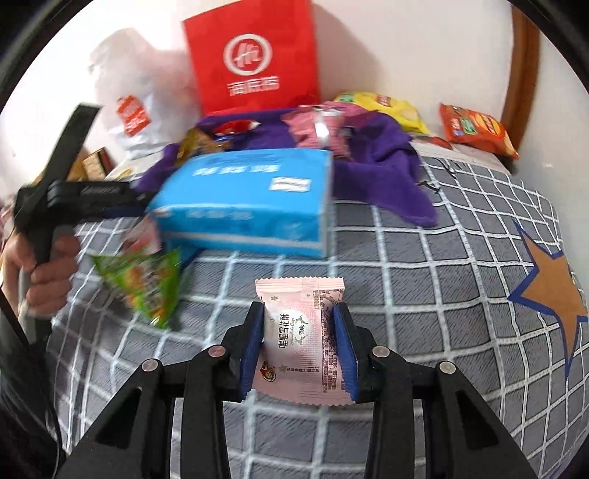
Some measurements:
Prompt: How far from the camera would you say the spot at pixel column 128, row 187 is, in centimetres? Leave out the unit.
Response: 15.2

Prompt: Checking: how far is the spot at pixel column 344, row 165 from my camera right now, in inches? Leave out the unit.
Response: 8.1

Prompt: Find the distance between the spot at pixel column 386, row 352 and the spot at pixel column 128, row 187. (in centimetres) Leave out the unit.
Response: 21.8

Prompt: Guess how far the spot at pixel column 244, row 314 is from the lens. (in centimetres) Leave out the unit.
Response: 15.9

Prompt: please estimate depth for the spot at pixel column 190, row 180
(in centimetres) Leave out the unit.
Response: 17.7

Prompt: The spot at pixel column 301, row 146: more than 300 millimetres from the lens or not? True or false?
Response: false

